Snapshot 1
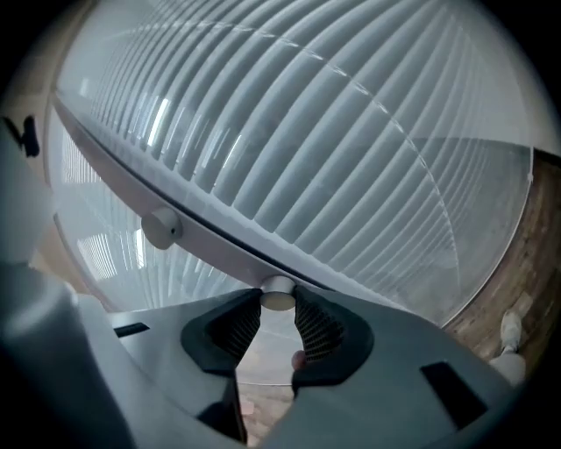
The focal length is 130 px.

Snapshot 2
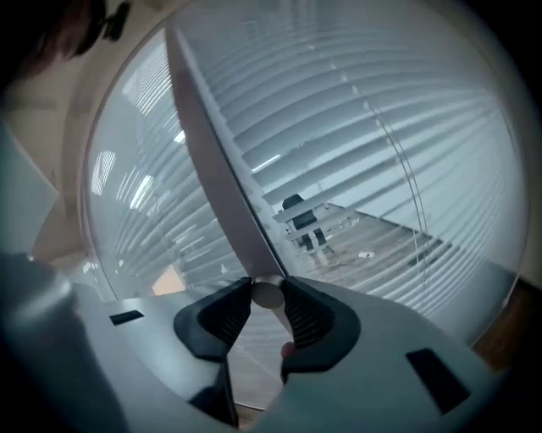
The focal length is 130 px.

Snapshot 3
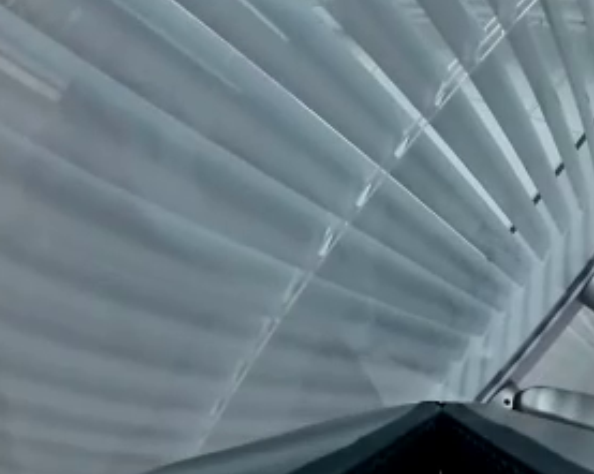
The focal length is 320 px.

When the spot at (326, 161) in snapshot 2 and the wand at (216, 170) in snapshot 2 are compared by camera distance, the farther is the spot at (326, 161) in snapshot 2.
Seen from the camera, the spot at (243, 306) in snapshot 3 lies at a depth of 12.2cm.
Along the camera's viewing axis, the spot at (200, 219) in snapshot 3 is 10.5cm out.
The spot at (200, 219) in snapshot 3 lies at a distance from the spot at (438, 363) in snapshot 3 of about 16.9cm.
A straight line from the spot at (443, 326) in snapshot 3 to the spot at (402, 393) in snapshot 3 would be 5.8cm long.
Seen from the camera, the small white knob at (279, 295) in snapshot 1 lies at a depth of 10.4cm.
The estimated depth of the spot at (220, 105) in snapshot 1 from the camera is 8.2cm.
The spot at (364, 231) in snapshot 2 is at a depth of 12.5cm.
